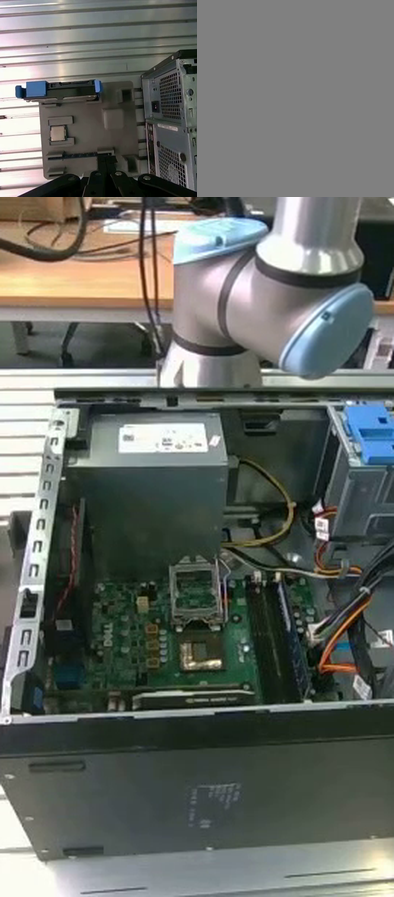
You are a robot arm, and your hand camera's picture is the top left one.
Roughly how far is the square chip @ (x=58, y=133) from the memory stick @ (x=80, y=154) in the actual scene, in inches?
2.6
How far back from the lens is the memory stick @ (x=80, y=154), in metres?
0.357
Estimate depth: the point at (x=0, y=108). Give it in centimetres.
37.1
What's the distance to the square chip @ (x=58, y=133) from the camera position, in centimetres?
35.4
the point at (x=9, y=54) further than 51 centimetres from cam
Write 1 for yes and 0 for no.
0
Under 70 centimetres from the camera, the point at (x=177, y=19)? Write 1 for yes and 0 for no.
1
